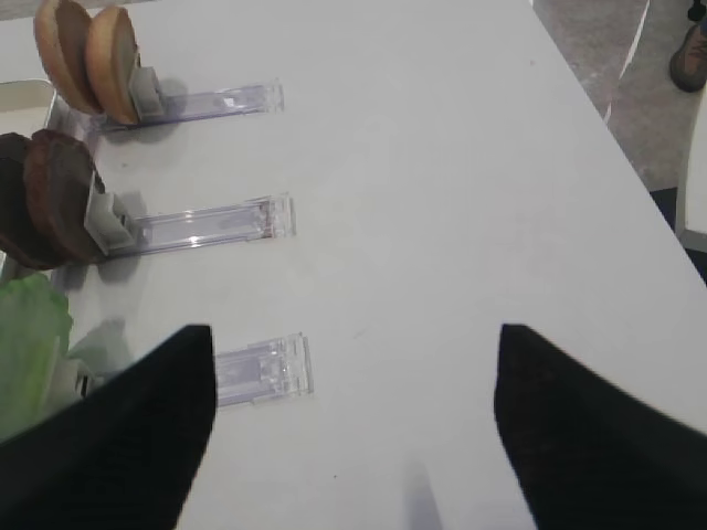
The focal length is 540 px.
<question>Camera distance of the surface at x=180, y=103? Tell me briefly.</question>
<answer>50.5cm, roughly.</answer>
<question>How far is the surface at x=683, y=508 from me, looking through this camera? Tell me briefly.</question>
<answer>The surface at x=683, y=508 sits about 5.7cm away.</answer>
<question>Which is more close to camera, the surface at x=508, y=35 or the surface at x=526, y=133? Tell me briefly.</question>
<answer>The surface at x=526, y=133 is closest.</answer>
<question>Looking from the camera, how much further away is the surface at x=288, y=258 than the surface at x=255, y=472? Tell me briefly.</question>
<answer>About 8.8cm.</answer>
